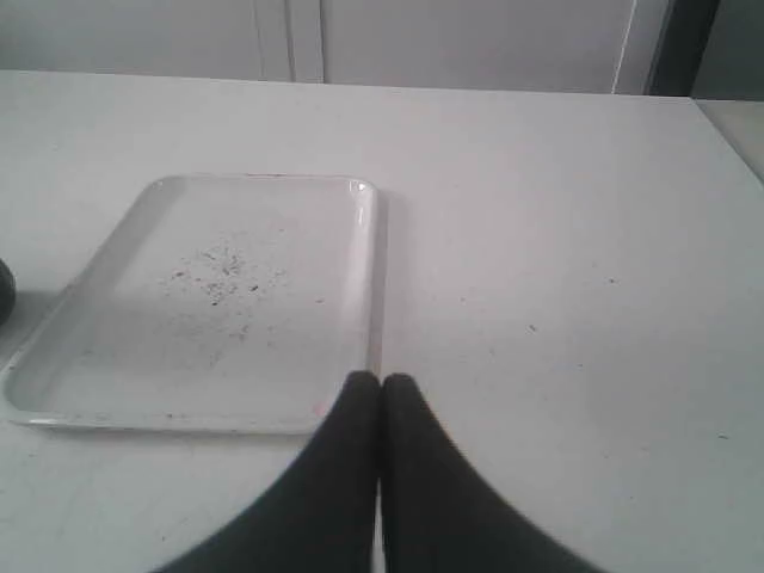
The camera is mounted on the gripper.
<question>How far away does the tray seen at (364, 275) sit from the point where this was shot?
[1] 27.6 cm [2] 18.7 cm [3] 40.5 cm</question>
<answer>3</answer>
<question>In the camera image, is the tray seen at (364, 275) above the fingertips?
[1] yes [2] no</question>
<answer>1</answer>
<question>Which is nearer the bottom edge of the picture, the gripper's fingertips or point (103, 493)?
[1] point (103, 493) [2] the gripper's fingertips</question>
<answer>1</answer>
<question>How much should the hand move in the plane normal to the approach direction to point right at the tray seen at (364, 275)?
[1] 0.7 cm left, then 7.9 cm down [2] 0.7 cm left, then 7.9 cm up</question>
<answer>1</answer>
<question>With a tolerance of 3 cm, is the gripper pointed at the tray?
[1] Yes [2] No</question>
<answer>2</answer>
